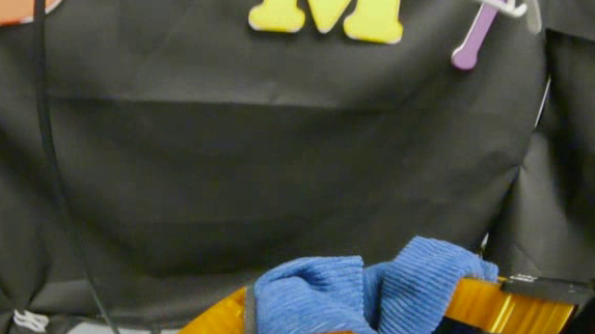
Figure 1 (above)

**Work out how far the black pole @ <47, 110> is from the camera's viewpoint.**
35.2 cm.

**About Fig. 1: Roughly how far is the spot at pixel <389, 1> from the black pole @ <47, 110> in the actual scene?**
64.9 cm.

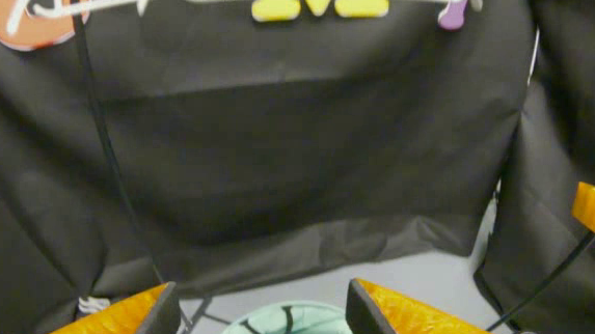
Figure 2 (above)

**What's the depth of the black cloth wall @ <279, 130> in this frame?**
81.7 cm.

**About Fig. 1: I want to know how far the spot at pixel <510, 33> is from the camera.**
63.6 cm.

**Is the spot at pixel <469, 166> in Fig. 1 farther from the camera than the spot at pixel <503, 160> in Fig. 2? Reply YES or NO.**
NO.

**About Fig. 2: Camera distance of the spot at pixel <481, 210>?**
110.5 cm.

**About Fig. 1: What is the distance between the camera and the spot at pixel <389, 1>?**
57.6 cm.

